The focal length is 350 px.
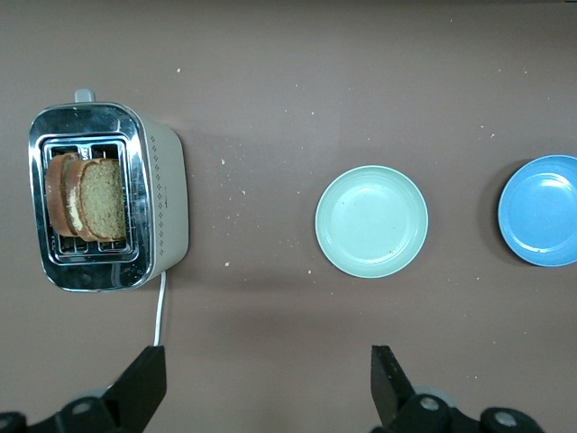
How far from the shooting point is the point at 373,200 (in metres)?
0.62

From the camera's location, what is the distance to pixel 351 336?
0.65 meters

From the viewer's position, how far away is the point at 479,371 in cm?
65.9

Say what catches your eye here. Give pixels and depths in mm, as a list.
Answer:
- slices [87,198]: 416 mm

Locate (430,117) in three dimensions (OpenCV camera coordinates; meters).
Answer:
(0.248, -0.182, 0.619)

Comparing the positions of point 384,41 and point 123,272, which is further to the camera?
point 384,41

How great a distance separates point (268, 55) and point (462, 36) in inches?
13.50

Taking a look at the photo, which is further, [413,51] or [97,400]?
[413,51]

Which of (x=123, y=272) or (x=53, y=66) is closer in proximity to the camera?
(x=123, y=272)

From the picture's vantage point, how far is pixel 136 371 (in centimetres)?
12.5

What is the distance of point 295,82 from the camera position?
61.3 cm

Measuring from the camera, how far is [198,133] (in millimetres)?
620

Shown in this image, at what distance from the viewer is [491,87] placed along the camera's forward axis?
0.61 m

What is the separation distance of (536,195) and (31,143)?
799 mm

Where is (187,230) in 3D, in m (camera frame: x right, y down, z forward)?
(-0.184, 0.018, 0.615)

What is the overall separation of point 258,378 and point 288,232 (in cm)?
28.5

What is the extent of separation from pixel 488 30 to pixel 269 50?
1.262ft

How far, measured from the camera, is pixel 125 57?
60.9 cm
